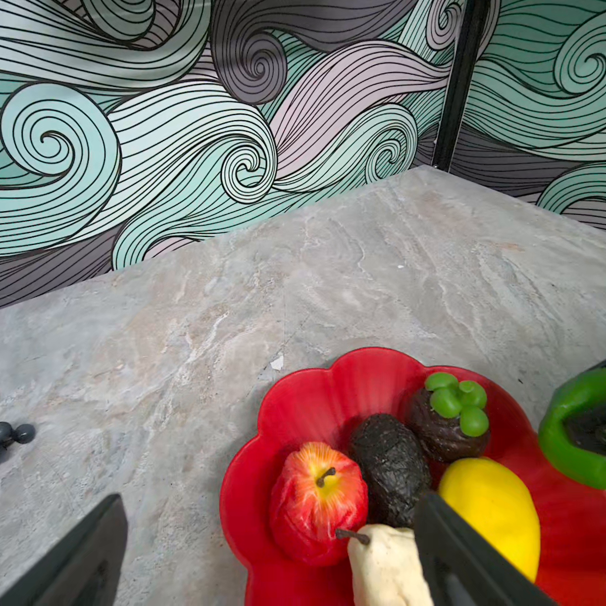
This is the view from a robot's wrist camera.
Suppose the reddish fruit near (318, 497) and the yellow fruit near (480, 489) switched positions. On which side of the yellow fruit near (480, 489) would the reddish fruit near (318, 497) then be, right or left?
right
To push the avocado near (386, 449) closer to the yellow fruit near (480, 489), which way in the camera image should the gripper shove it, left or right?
right
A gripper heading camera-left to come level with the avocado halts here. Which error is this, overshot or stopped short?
overshot
